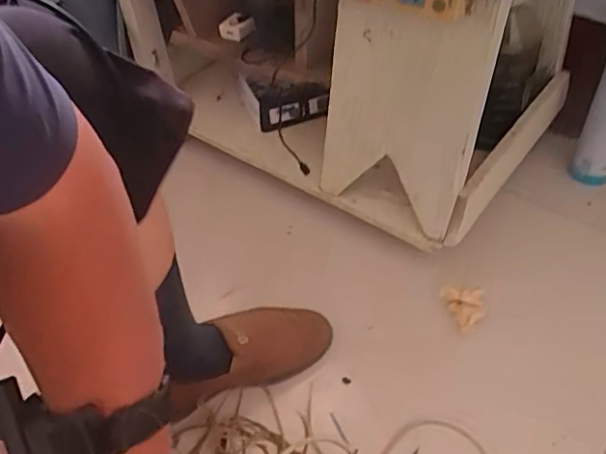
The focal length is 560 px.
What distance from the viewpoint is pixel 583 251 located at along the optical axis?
798 millimetres

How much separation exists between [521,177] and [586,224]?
4.52 inches

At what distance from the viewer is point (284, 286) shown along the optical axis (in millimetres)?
820

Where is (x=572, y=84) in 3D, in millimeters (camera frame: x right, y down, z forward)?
(443, -235, 899)

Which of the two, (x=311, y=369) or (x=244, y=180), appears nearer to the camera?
(x=311, y=369)

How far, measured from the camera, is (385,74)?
659 mm

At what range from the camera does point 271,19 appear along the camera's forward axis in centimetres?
78.8

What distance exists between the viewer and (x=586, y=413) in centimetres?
64.4

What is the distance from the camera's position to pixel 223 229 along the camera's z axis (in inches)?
34.45

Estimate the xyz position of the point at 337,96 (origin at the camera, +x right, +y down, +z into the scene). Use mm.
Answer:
(45, -172, 730)

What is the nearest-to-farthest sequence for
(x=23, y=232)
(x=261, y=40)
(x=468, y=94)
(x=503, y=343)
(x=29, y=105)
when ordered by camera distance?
1. (x=29, y=105)
2. (x=23, y=232)
3. (x=468, y=94)
4. (x=503, y=343)
5. (x=261, y=40)

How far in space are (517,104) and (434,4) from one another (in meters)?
0.270

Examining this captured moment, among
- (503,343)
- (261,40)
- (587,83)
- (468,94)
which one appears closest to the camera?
(468,94)

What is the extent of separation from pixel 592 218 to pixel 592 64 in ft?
0.785

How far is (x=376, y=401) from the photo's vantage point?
0.678 m

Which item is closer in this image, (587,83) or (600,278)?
(600,278)

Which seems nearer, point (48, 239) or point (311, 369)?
point (48, 239)

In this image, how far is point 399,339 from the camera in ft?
2.420

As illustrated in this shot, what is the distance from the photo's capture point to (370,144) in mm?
716

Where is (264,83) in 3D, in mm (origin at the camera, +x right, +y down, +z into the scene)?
(-60, -228, 877)

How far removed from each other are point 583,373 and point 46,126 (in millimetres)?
651

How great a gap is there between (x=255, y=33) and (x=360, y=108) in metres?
0.214

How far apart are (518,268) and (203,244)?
46.1 centimetres
